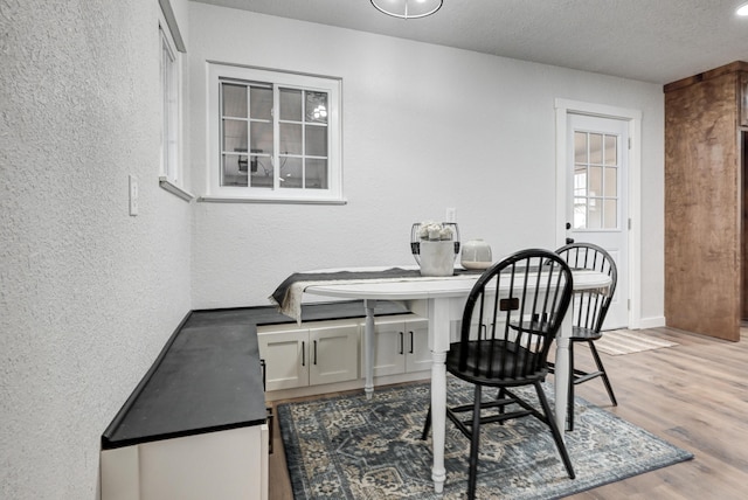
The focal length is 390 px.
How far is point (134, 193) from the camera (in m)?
1.305
